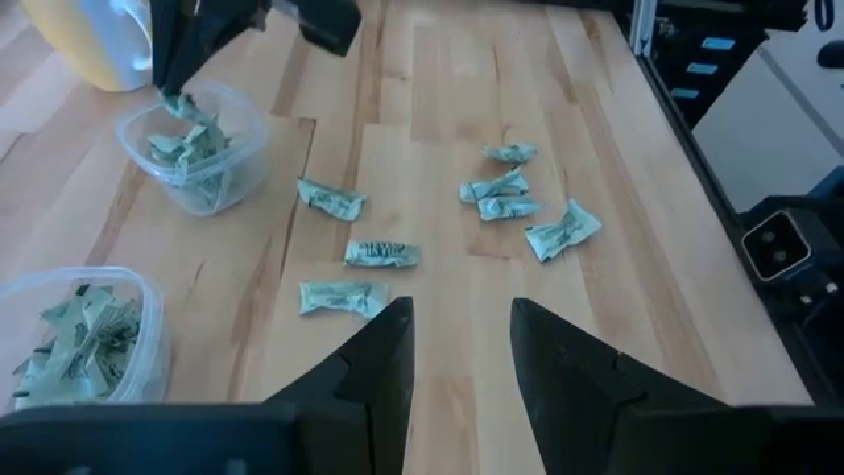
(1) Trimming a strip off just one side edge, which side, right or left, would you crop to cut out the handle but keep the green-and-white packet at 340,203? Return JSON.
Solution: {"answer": "left"}
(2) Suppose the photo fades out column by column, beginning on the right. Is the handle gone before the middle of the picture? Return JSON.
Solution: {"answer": "no"}
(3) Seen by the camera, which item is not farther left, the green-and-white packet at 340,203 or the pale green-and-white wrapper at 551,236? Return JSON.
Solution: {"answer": "the pale green-and-white wrapper"}
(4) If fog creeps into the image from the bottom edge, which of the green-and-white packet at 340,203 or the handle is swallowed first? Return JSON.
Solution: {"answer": "the green-and-white packet"}
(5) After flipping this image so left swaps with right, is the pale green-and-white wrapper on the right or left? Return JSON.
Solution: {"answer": "left"}
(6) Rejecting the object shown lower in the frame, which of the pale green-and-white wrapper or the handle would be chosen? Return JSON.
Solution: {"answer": "the handle"}
